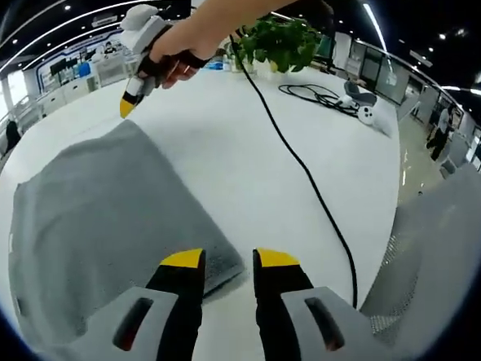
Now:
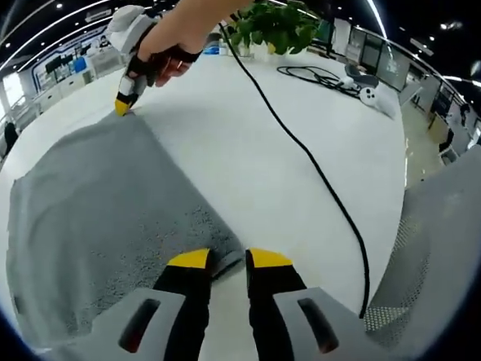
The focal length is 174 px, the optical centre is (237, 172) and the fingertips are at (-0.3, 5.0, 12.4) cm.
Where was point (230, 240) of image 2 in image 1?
[230, 255]
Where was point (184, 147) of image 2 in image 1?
[188, 164]
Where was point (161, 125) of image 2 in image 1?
[166, 141]
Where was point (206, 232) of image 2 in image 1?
[208, 246]
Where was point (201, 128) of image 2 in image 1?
[205, 147]
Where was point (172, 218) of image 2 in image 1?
[175, 233]
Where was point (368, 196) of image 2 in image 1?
[359, 215]
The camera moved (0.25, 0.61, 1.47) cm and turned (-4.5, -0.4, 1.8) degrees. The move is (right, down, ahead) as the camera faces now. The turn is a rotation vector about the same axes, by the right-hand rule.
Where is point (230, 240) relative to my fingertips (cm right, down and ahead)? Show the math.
Match in image 1: (230, 255)
Lens distortion: small
Without the rotation = (230, 255) rotated by (4.5, 0.4, -1.8) degrees = (234, 239)
Disparity in x = 234 − 230 = 4 px, too small to triangulate
Depth ≈ 13.1 cm
Right of the camera ≈ -0.5 cm
Down from the camera ≈ 5.5 cm
From the fingertips = (right, down, depth) − fingertips = (-0.5, 5.5, 13.1) − (-0.3, 5.0, 12.4) = (-0.2, 0.5, 0.7) cm
Would closing now pinch that exact spot? maybe
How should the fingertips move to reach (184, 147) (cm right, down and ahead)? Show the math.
Match in image 1: (188, 164)
Lens distortion: small
Without the rotation = (188, 164) rotated by (4.5, 0.4, -1.8) degrees = (189, 152)
Disparity in x = 189 − 184 = 5 px, too small to triangulate
Depth ≈ 21.0 cm
Right of the camera ≈ -6.6 cm
Down from the camera ≈ -3.0 cm
From the fingertips = (right, down, depth) − fingertips = (-6.6, -3.0, 21.0) − (-0.3, 5.0, 12.4) = (-6.3, -8.0, 8.6) cm
Would closing now pinch that exact spot? no
